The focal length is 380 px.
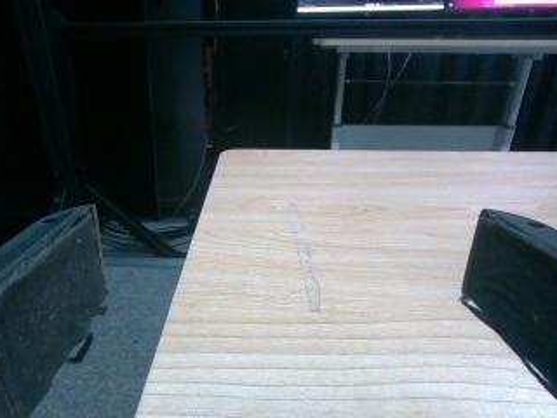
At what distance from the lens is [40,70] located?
27.43 inches

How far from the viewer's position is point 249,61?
131.4 centimetres

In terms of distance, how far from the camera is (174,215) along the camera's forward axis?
1430 mm

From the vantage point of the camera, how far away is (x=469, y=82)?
144.8 cm

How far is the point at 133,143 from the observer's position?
4.239ft
